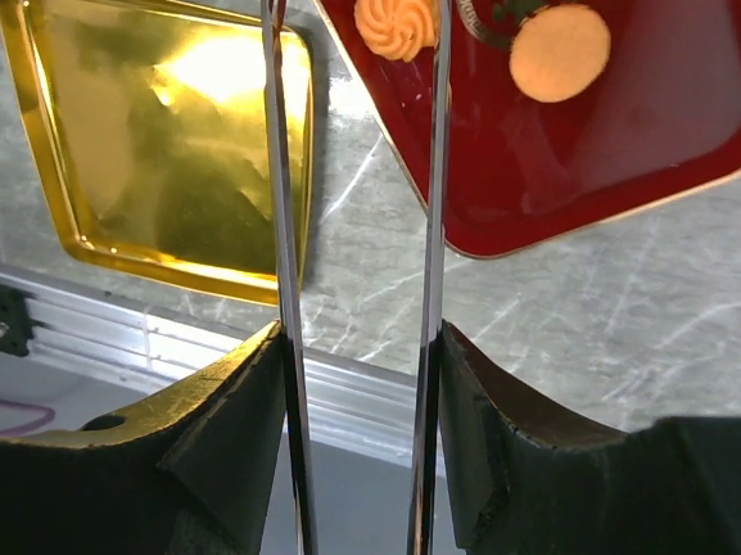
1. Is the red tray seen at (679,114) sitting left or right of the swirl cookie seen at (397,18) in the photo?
Right.
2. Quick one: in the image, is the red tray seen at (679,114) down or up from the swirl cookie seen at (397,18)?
Down.
